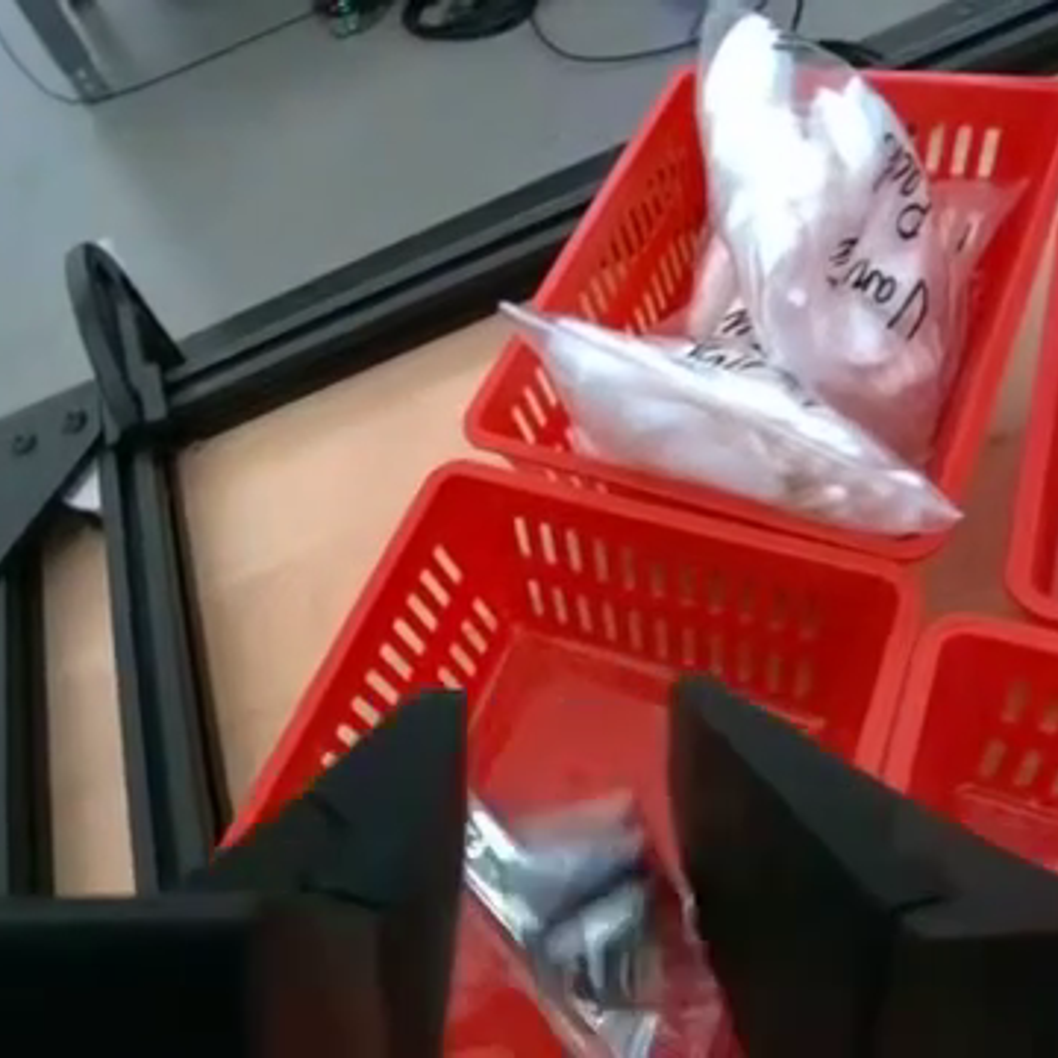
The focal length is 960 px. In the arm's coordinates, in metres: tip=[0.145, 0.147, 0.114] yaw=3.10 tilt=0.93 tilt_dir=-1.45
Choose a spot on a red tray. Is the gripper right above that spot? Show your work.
Red tray: at (706, 636)
Where the gripper would land: (633, 889)
Error right in the picture: about 0.021 m
Error up in the picture: about 0.061 m
Picture right, in the arm's axes = (cos(yaw), sin(yaw)) = (cos(3.10), sin(3.10)) = (-0.999, 0.042)
Picture up, in the arm's axes = (-sin(yaw), cos(yaw)) = (-0.042, -0.999)
Move = error right * picture right + error up * picture up = 0.021 * (-0.999, 0.042) + 0.061 * (-0.042, -0.999) = (-0.024, -0.060) m
Target = tip + move = (0.145, 0.147) + (-0.024, -0.060) = (0.121, 0.087) m
Distance to move = sqrt((-0.024)^2 + (-0.060)^2) = 0.065 m
Lined up (within 0.02 m)? 0.065 >= 0.02, so no
